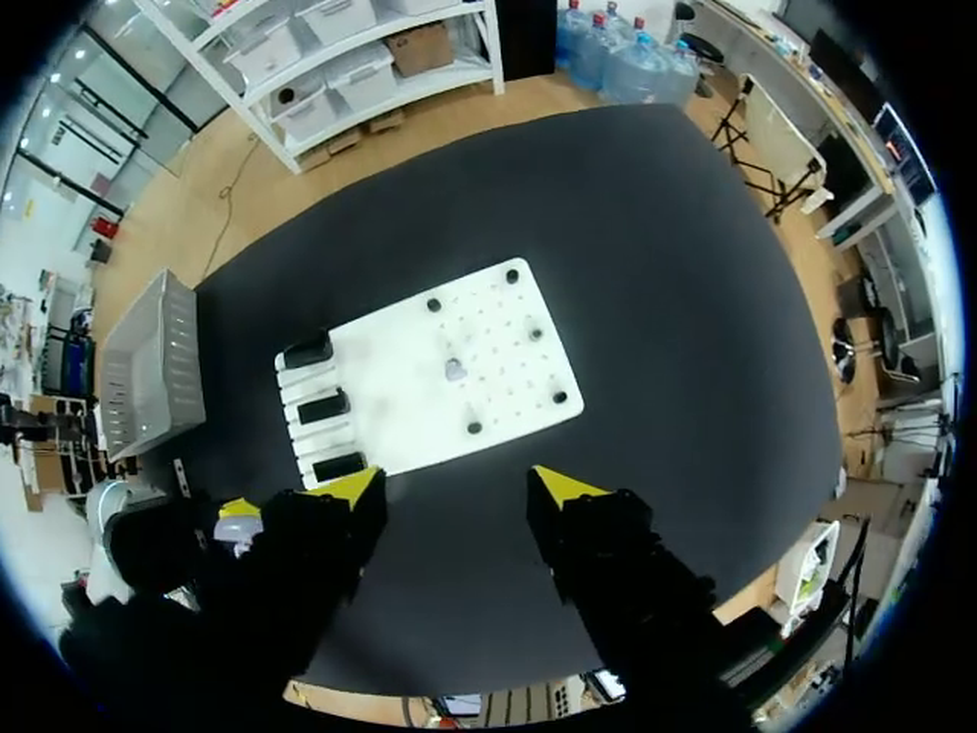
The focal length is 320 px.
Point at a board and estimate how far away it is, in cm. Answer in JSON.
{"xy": [503, 399], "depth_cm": 28.7}
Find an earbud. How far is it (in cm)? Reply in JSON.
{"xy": [454, 368], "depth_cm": 26.8}
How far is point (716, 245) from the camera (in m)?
0.285
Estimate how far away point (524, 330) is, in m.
0.295
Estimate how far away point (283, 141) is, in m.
1.222
